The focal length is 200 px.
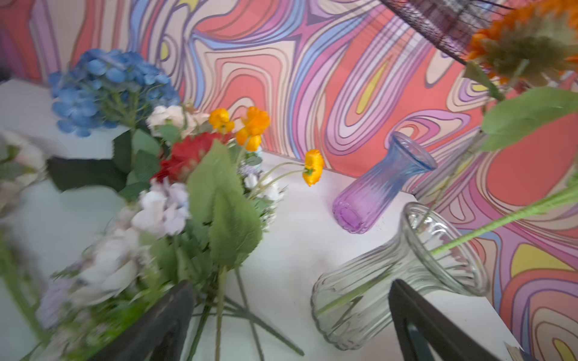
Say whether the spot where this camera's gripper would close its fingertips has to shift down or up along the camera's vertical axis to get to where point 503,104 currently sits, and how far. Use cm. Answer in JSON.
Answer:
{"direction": "up", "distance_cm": 12.4}

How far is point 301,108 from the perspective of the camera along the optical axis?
54.2cm

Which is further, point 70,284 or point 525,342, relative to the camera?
point 525,342

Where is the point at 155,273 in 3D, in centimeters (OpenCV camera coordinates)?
(-11.0, 7.3, 16.4)

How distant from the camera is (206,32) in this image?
407mm

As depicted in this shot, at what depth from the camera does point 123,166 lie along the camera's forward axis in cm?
31.4

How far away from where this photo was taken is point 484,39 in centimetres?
24.9

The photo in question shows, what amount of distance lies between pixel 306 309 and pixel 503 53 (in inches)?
16.29

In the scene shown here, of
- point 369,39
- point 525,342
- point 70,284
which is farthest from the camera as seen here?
point 525,342

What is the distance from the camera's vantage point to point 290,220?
16.98 inches

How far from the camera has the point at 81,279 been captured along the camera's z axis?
158 mm

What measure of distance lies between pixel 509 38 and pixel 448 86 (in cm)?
39.6

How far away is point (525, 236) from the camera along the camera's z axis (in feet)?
1.83

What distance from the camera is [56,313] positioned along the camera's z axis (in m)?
0.17

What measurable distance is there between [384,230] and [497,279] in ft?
1.22

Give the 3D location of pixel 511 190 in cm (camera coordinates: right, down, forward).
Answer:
(65.7, 3.7, 60.2)

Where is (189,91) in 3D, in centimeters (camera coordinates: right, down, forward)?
(-23.4, -18.6, 46.8)

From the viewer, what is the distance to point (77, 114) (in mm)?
301

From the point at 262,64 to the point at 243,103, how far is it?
0.10 m

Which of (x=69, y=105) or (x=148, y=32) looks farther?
(x=148, y=32)

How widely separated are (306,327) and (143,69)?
0.47m

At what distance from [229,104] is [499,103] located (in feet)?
1.59

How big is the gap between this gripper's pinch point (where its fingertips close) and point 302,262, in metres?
0.30

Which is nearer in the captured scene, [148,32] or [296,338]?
[296,338]

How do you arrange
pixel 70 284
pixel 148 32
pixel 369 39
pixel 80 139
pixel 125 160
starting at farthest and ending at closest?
pixel 369 39 > pixel 148 32 > pixel 80 139 > pixel 125 160 > pixel 70 284

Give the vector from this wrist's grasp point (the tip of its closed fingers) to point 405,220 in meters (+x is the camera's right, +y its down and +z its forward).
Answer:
(0.118, -0.010, 0.113)

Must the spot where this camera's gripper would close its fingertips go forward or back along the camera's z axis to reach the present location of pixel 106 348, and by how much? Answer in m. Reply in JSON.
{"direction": "back", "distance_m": 0.031}
